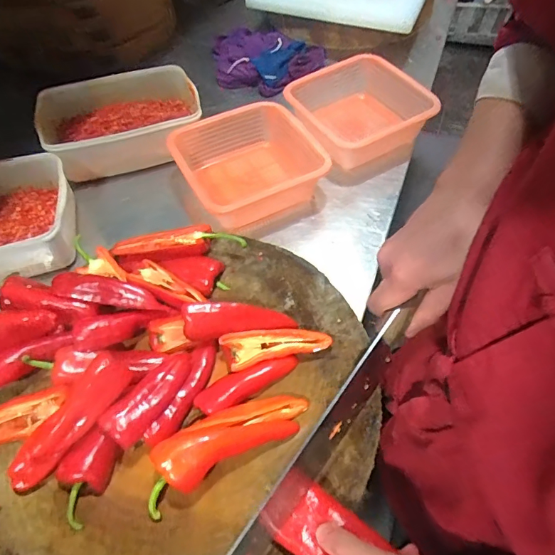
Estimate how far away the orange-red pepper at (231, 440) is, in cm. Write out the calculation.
Opposite edges: (147, 504), (309, 402)
Real size ≈ 18.6 cm
Apparent size = √((309 − 147)² + (504 − 402)²) = 191 px
Focal length ≈ 430 px
Distance from the camera = focal length × real size ÷ apparent size = 430 × 18.6 ÷ 191 = 41.9 cm
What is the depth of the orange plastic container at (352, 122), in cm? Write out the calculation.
Opposite edges: (334, 63), (408, 157)
Real size ≈ 21.1 cm
Apparent size = √((408 − 334)² + (157 − 63)²) = 120 px
Distance from the camera = focal length × real size ÷ apparent size = 430 × 21.1 ÷ 120 = 75.6 cm
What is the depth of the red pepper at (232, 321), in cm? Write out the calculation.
Opposite edges: (184, 334), (291, 317)
Real size ≈ 12.2 cm
Apparent size = √((291 − 184)² + (334 − 317)²) = 108 px
Distance from the camera = focal length × real size ÷ apparent size = 430 × 12.2 ÷ 108 = 48.6 cm
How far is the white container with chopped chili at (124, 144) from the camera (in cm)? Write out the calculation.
Opposite edges: (38, 140), (200, 106)
Real size ≈ 29.3 cm
Apparent size = √((200 − 38)² + (140 − 106)²) = 166 px
Distance from the camera = focal length × real size ÷ apparent size = 430 × 29.3 ÷ 166 = 75.9 cm
